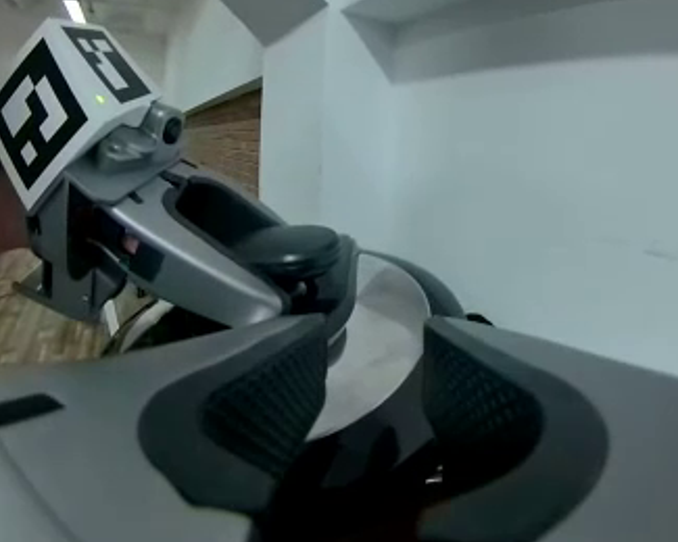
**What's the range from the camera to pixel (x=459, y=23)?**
Looks like 45.4 cm.

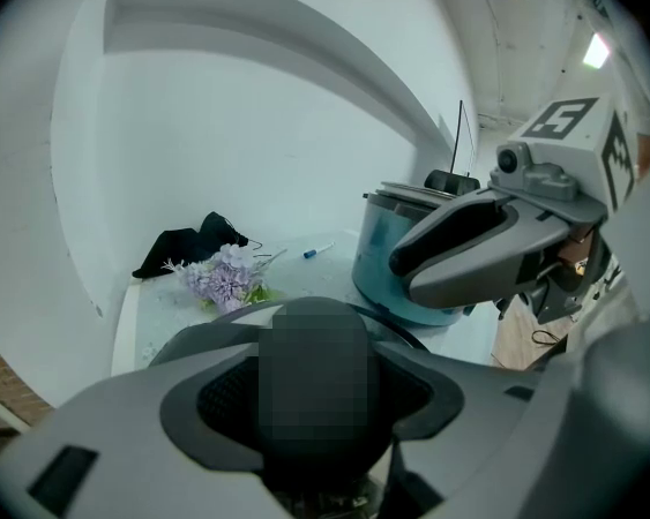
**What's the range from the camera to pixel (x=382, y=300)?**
Looks like 26.8 cm.

